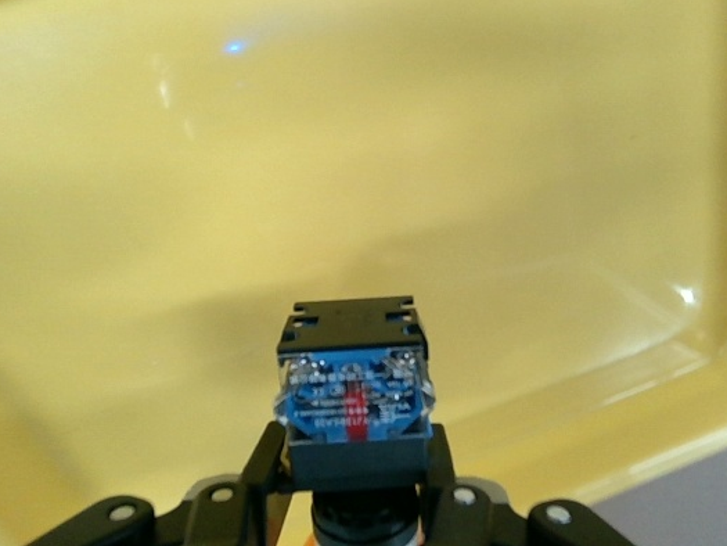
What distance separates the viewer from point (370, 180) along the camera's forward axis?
0.18 meters

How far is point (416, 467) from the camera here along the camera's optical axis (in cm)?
12.9

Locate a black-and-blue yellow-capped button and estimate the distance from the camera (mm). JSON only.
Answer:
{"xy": [353, 403], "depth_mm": 128}

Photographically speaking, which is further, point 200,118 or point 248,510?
point 200,118

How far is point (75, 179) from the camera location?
0.546 feet

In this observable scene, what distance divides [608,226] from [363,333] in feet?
0.41

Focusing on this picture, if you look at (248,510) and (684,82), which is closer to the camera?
(248,510)

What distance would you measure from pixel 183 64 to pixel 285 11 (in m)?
0.03

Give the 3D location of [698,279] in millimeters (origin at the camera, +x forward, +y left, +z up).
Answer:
(224, -146, -3)

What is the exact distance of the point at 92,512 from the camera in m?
0.11

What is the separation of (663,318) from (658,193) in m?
0.06

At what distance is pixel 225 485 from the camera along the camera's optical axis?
0.407 ft

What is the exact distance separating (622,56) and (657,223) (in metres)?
0.07

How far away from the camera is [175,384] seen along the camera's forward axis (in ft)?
0.66

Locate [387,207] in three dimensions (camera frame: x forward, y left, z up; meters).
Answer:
(0.186, -0.008, 0.023)

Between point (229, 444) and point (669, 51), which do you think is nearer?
point (669, 51)

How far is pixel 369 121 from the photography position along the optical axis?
17.3 cm

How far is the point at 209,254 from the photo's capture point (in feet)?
0.60
